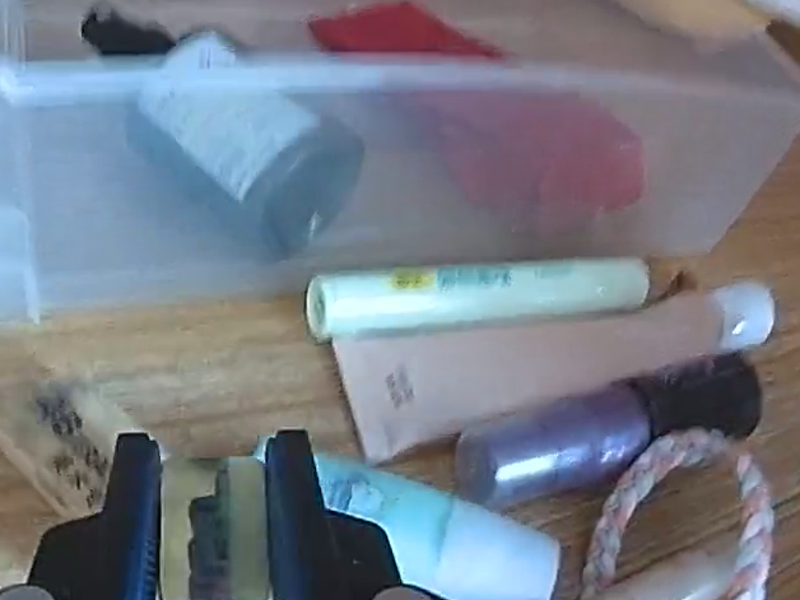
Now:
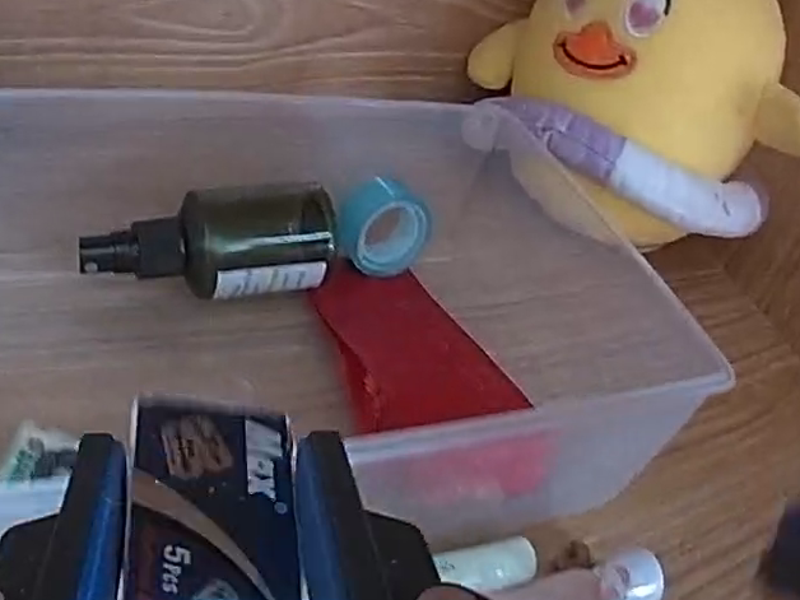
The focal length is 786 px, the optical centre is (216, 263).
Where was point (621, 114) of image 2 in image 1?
out of view
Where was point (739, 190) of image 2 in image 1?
out of view
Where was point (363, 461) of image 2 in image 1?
[489, 85]
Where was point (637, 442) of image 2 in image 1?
[740, 165]
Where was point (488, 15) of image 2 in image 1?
out of view
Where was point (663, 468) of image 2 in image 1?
[756, 234]
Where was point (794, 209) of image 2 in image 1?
out of view
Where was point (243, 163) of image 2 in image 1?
out of view
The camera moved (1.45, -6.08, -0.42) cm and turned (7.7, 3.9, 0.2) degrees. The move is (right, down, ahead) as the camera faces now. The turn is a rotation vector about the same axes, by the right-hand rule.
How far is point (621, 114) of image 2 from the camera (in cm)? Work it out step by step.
In image 1: out of view, so can't triangulate
Estimated depth ~ 32.8 cm
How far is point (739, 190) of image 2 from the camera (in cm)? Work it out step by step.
In image 1: out of view, so can't triangulate
Estimated depth ~ 31.4 cm
